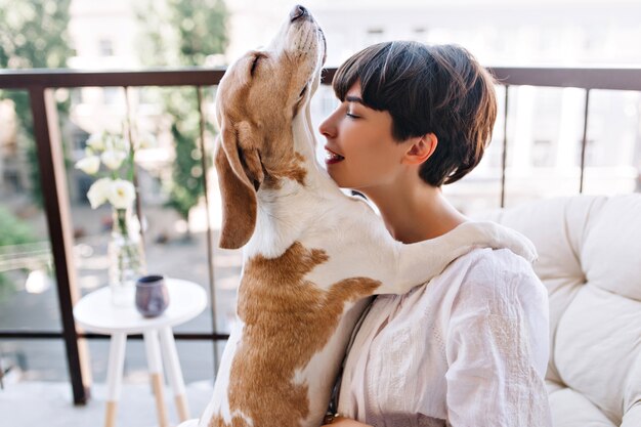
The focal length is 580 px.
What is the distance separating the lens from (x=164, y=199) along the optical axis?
2136 cm

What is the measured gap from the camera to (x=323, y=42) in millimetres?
1254

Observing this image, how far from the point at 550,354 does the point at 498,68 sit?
0.90 m

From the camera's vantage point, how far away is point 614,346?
1272 mm

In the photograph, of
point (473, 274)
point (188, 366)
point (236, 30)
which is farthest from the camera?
point (236, 30)

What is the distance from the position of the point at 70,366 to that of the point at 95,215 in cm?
2188

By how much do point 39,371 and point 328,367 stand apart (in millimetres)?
15451

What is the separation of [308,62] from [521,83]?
914 millimetres

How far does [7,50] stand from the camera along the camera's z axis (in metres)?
16.7

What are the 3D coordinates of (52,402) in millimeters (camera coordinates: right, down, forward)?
(-1152, 815, 2514)

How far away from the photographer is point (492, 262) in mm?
1034

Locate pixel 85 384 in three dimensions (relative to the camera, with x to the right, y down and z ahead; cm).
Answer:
(-102, 74, 252)

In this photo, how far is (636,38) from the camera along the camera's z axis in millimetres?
21125

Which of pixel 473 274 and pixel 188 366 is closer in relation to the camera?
pixel 473 274

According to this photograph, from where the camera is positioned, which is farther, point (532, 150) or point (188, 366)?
point (532, 150)

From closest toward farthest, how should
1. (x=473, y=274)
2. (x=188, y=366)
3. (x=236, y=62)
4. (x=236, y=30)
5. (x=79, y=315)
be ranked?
1. (x=473, y=274)
2. (x=236, y=62)
3. (x=79, y=315)
4. (x=188, y=366)
5. (x=236, y=30)

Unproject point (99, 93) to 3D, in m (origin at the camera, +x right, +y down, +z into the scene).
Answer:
(-7.62, -4.13, 20.16)

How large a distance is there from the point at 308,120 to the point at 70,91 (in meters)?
19.2

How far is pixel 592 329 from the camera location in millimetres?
1345

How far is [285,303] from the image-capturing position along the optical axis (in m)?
1.17

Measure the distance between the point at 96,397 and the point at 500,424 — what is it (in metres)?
2.13

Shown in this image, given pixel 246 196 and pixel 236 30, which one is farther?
pixel 236 30

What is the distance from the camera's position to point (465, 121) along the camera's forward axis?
3.75 feet
